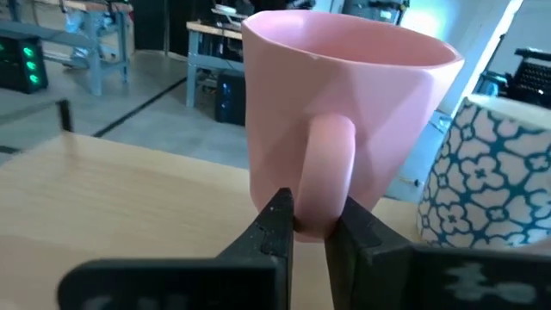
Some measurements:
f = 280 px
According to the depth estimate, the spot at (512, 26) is 2.6 m from the camera.
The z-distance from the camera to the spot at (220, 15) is 2.7 m.
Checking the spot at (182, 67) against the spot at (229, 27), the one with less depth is the spot at (229, 27).
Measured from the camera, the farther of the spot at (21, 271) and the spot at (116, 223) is the spot at (116, 223).
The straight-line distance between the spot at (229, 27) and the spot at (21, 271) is 2.8 m.
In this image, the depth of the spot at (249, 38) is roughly 0.1 m.
